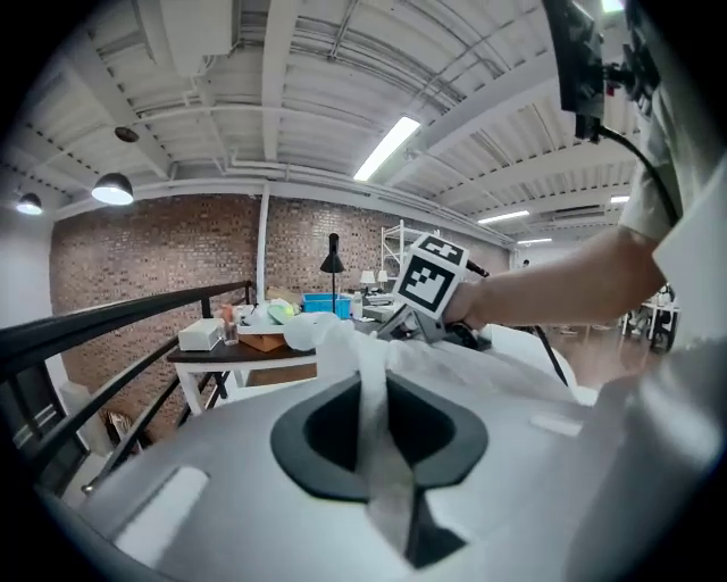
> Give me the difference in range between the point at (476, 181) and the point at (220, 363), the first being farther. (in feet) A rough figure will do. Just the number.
7
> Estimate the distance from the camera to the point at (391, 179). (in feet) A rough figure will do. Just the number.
8
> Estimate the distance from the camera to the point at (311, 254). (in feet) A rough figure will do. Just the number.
9
